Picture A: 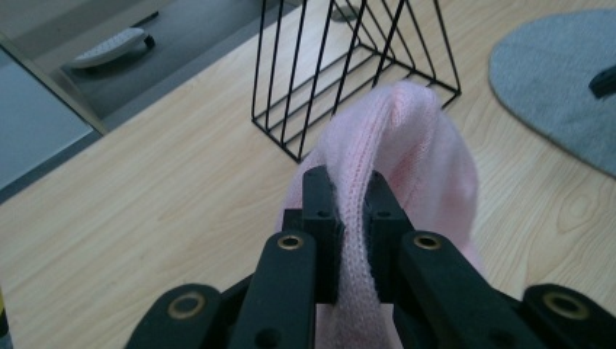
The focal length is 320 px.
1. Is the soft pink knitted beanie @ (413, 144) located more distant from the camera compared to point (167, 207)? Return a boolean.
false
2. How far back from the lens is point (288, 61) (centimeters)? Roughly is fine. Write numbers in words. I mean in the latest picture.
forty-five centimetres
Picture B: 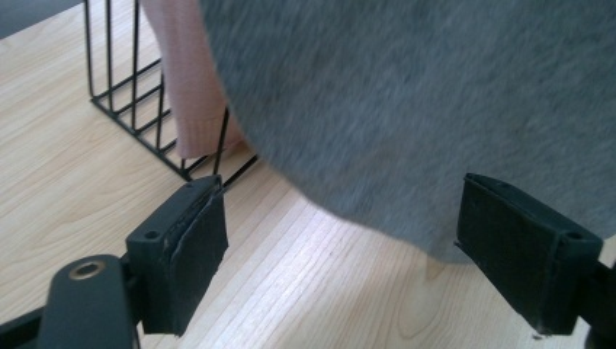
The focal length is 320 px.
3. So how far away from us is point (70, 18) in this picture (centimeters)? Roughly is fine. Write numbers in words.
thirty-five centimetres
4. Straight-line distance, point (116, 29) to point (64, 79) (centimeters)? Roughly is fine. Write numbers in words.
nine centimetres
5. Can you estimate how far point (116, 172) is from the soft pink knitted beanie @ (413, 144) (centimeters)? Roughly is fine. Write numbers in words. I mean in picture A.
thirty-eight centimetres
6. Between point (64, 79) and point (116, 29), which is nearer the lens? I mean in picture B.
point (64, 79)
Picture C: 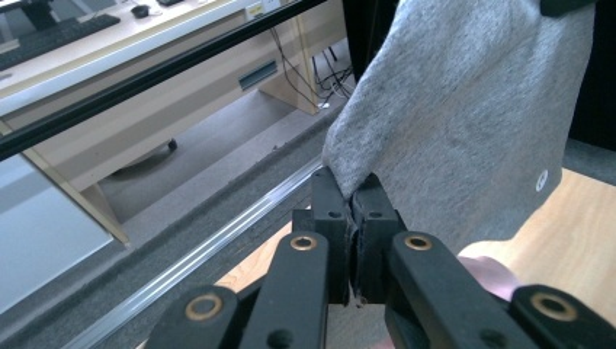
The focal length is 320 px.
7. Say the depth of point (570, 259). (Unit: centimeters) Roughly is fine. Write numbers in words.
forty-one centimetres
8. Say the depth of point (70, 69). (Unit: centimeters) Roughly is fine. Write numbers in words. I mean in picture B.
thirty-one centimetres
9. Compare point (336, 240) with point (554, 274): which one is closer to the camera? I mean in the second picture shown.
point (554, 274)
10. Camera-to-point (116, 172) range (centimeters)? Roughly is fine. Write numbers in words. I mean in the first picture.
thirty-nine centimetres
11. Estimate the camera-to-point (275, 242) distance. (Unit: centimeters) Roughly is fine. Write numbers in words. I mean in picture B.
twenty-three centimetres
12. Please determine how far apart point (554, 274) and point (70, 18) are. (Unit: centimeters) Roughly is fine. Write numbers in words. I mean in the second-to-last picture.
forty-seven centimetres
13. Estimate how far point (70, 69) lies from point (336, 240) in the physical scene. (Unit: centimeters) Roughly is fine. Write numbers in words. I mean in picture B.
thirty-one centimetres
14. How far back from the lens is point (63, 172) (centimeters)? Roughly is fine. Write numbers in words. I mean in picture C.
one hundred twelve centimetres
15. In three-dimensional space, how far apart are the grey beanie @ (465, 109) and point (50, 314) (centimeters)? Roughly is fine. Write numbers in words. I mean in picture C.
one hundred sixty centimetres
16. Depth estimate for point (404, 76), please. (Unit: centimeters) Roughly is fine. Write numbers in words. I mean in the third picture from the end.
thirty-eight centimetres
